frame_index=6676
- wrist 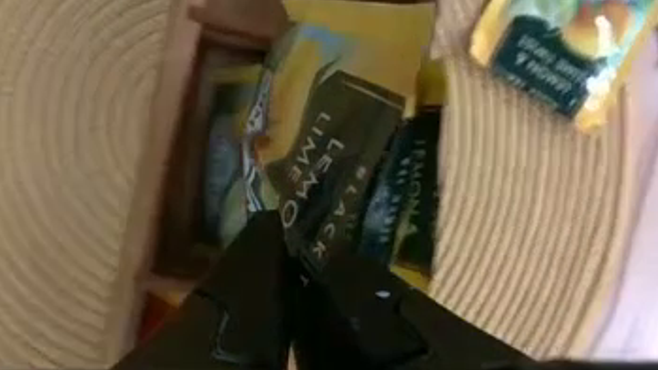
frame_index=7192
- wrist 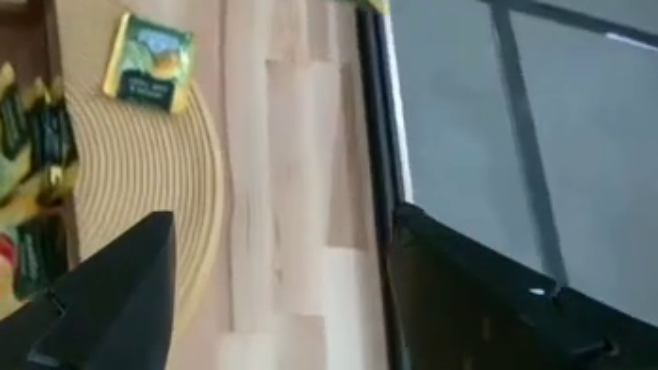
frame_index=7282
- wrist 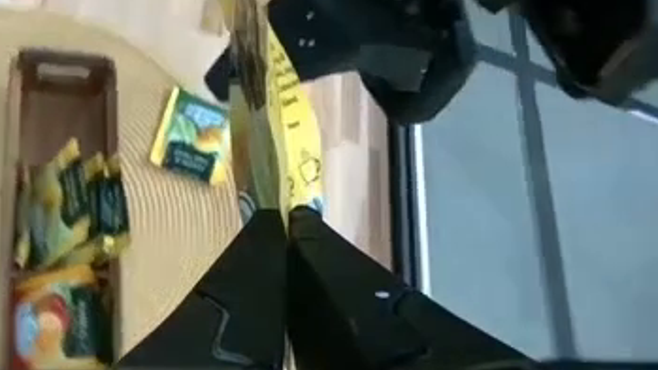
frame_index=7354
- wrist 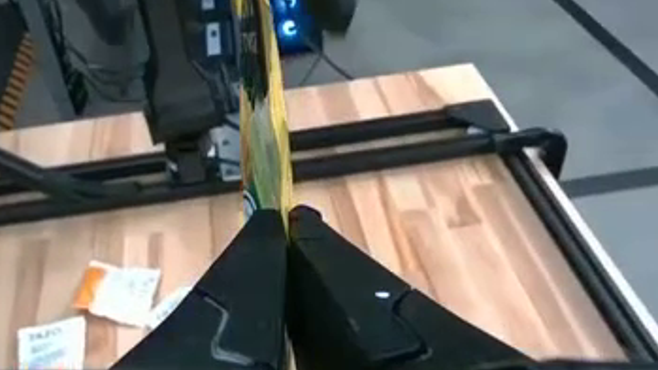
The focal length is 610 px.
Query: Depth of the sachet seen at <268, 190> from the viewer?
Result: 11 cm
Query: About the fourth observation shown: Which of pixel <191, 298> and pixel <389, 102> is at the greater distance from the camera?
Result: Pixel <389, 102>
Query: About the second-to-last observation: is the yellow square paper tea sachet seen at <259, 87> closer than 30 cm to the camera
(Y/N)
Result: Y
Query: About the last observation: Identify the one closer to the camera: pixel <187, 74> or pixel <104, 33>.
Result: Pixel <104, 33>
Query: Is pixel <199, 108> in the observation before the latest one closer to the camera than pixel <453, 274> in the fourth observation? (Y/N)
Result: Y
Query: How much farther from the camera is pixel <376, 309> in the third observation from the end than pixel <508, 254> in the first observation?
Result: 24 cm
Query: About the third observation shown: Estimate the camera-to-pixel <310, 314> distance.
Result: 9 cm
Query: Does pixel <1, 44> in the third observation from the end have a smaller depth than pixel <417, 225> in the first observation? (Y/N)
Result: N
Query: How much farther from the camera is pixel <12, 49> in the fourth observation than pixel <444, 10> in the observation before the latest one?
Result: 219 cm
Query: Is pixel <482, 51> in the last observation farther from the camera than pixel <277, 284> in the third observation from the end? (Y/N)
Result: Y
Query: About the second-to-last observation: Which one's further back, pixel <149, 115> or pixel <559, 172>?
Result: Pixel <559, 172>
